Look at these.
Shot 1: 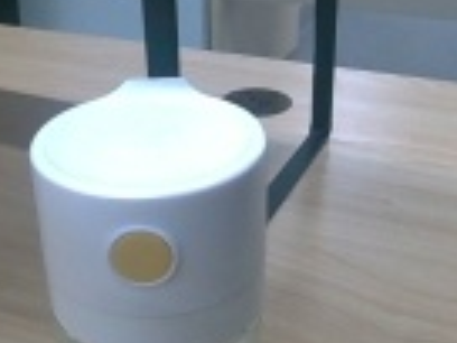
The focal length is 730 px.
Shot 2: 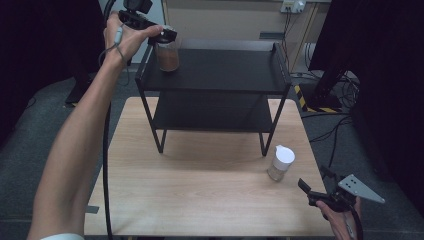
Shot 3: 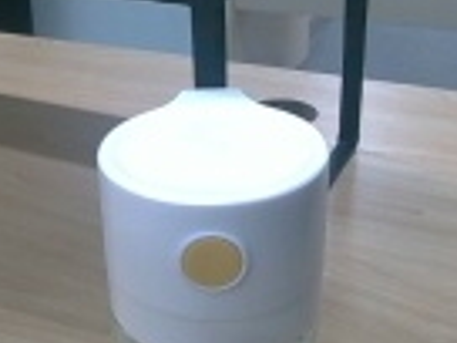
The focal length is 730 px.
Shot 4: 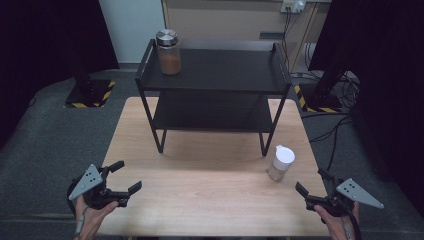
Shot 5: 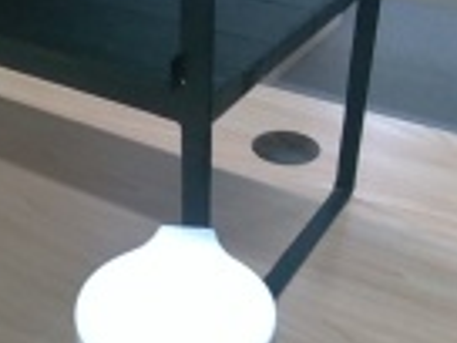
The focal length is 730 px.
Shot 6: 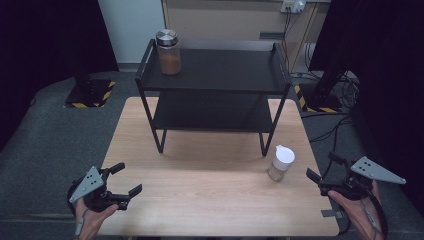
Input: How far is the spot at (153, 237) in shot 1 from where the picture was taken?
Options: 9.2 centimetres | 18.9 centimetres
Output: 18.9 centimetres
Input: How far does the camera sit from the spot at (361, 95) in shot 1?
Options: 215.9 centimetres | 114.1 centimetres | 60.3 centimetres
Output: 60.3 centimetres
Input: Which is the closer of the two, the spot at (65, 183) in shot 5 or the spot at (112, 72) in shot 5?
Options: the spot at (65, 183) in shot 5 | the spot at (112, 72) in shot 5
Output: the spot at (112, 72) in shot 5
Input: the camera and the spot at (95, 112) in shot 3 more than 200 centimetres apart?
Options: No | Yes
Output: No
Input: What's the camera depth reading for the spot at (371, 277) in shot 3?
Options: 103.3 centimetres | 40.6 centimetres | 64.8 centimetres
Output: 40.6 centimetres
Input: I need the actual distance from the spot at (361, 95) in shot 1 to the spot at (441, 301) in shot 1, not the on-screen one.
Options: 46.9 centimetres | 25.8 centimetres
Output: 25.8 centimetres
